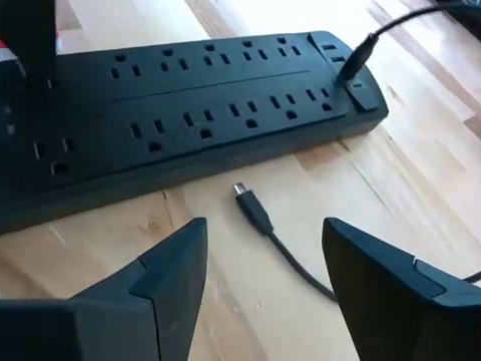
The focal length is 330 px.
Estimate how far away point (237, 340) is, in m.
0.17
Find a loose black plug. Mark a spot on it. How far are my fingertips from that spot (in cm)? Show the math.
Where the fingertips would meet: at (279, 235), depth ≈ 10.9 cm
Loose black plug: at (250, 204), depth ≈ 20.2 cm
Forward = object depth − fingertip depth = 20.2 − 10.9 = 9.3 cm
Right of the fingertips ≈ -0.9 cm
Down from the fingertips ≈ -0.3 cm
Total distance = √(forward² + right² + down²) = √(9.3² + (-0.9)² + (-0.3)²) = 9.3 cm
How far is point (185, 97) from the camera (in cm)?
20.4
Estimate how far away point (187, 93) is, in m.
0.20
